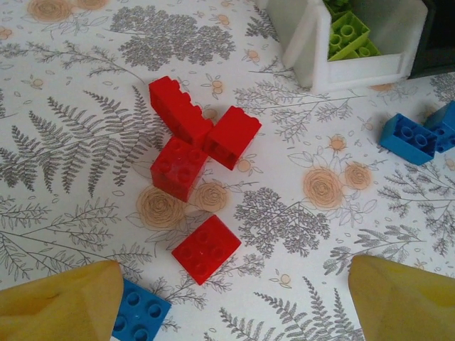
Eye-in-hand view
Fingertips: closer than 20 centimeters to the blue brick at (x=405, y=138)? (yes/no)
no

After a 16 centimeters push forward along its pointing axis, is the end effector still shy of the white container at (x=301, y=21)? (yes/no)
yes

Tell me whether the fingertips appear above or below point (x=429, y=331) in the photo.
above

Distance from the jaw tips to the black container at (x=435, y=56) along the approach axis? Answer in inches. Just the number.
10.0

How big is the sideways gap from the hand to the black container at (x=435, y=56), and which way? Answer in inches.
right: 8.7

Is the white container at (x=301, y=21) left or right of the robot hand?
right

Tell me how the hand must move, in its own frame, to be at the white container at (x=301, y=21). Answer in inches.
right: 2.5, up: 3.4, forward: 8.9

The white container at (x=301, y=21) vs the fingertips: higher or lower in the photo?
higher

